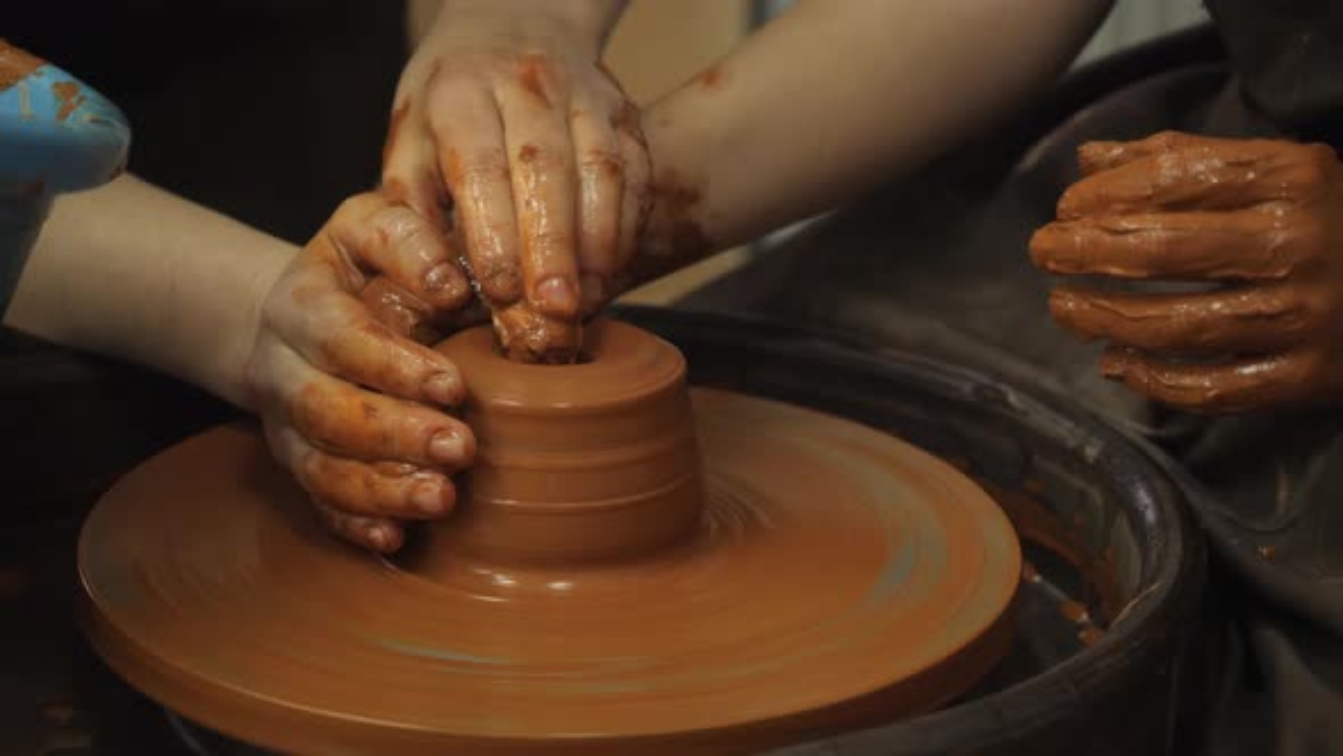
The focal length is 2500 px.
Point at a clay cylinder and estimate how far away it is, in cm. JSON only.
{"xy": [574, 454], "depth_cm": 96.0}
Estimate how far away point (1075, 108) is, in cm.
132.2
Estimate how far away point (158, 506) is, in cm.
101.9
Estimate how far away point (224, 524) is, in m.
1.01
